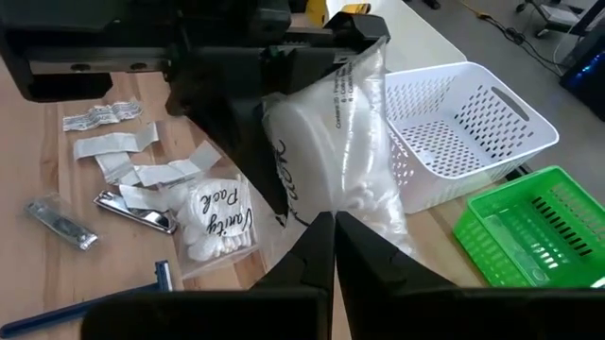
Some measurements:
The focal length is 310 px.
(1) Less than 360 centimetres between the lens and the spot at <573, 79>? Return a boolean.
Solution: True
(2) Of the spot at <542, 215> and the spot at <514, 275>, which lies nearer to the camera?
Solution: the spot at <514, 275>
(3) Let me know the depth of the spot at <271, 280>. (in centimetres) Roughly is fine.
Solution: Looks like 6 centimetres.
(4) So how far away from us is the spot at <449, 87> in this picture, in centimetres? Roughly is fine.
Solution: About 42 centimetres.
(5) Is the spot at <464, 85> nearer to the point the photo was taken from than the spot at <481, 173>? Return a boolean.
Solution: False
